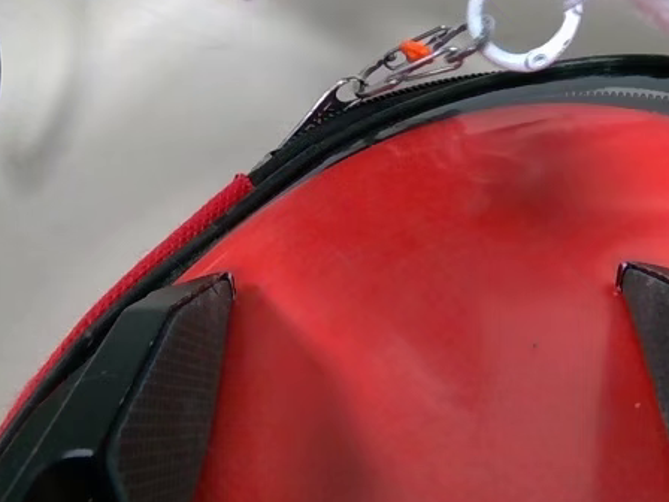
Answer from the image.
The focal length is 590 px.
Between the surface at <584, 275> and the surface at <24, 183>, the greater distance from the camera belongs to the surface at <24, 183>.
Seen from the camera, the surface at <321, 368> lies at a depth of 9.9cm.
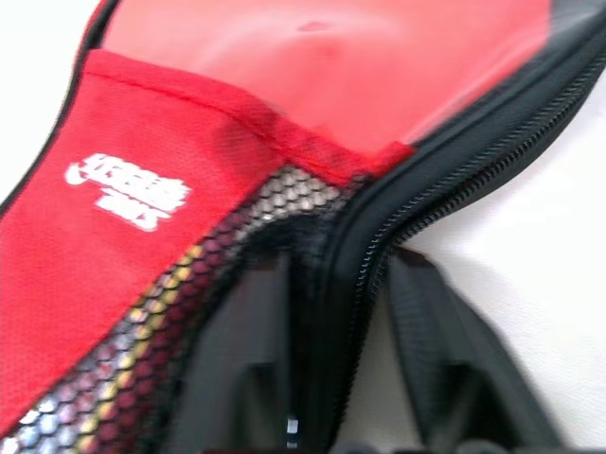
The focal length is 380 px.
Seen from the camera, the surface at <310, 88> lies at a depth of 10.1cm.
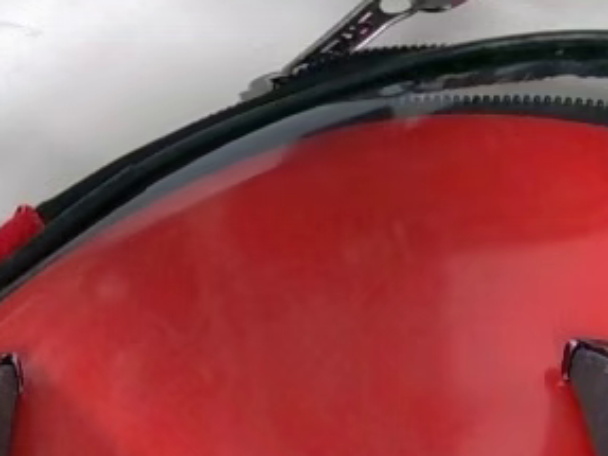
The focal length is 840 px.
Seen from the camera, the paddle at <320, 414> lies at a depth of 10.1cm.
